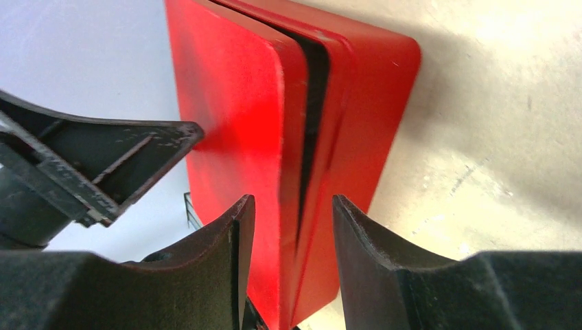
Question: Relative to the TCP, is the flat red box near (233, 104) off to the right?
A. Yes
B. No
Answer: B.

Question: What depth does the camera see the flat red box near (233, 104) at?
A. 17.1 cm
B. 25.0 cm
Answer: A.

